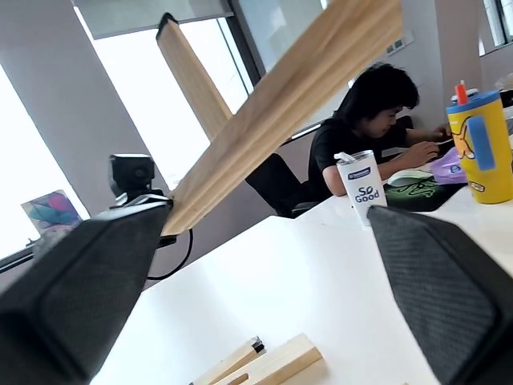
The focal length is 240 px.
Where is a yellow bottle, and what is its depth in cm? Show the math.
Position in the image: (478, 122)
Endpoints: (471, 97), (497, 202)
Size in pixels = sqrt((497 - 471)**2 + (202 - 97)**2) = 108 px
Actual size ~ 21.0 cm
Distance from the camera = focal length * actual size / size in pixels = 240 * 21.0 / 108 = 46.7 cm
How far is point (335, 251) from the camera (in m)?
0.54
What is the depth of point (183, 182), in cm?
21.3
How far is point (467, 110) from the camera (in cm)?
44.2
